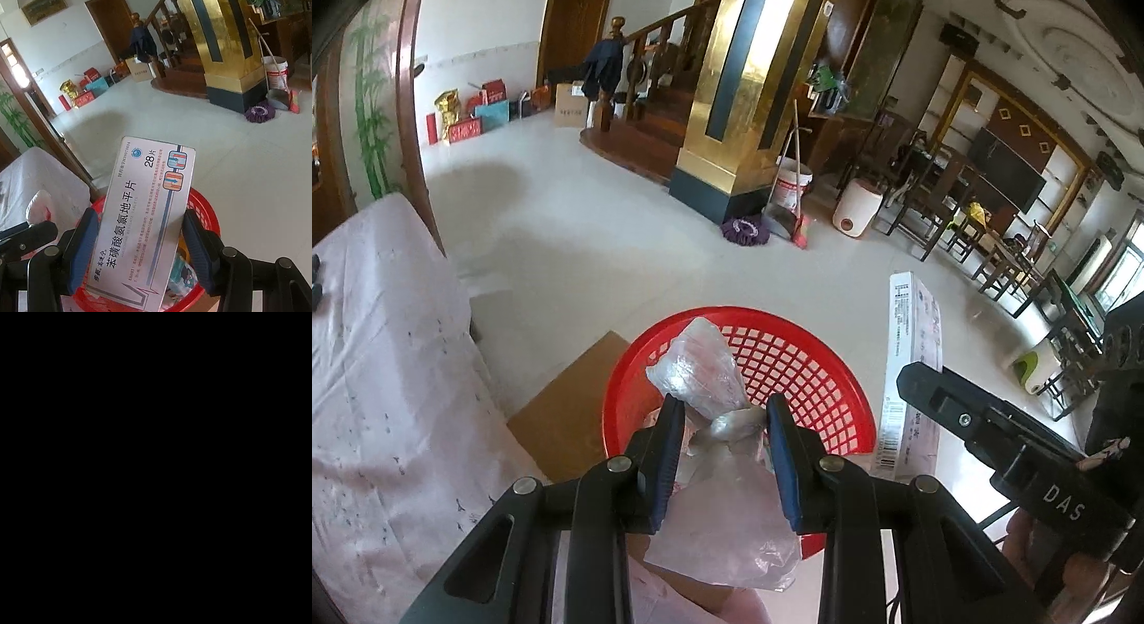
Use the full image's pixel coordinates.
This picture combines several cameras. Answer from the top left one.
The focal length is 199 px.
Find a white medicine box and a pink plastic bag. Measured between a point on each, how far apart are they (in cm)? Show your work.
White medicine box: at (142, 216), depth ≈ 11.0 cm
Pink plastic bag: at (39, 206), depth ≈ 17.6 cm
Gap in the image plane ≈ 10.1 cm
Depth gap = 17.6 - 11.0 = 6.6 cm
Total distance = sqrt(gap in the image plane^2 + depth gap^2) = sqrt(10.1^2 + 6.6^2) = 12.1 cm
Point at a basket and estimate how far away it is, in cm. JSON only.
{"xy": [204, 206], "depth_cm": 22.6}
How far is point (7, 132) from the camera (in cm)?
99.6
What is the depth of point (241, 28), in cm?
118.2
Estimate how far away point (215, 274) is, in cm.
6.7
